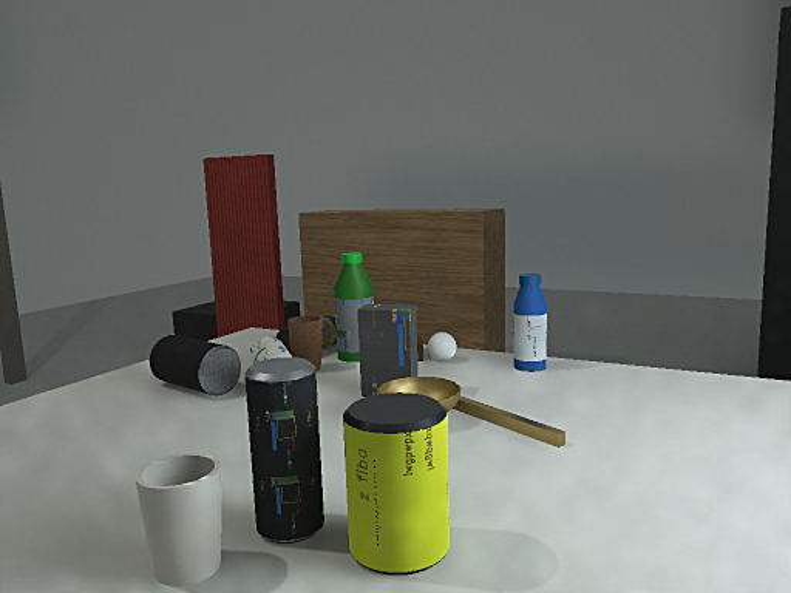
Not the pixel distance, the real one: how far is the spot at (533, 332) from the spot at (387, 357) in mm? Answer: about 221 mm
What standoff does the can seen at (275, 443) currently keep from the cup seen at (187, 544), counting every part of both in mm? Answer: about 28 mm
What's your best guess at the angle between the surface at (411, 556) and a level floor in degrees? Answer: about 90 deg
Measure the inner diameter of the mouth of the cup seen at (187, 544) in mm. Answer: about 50 mm
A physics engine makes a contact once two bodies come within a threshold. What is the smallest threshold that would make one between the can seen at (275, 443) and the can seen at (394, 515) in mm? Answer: about 29 mm
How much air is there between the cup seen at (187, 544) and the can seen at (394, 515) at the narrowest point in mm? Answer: about 88 mm
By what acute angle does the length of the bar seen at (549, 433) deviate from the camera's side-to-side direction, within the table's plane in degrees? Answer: about 52 deg
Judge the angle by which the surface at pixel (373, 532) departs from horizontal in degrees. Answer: about 90 deg
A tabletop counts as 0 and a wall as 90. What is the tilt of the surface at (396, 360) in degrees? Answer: about 90 deg
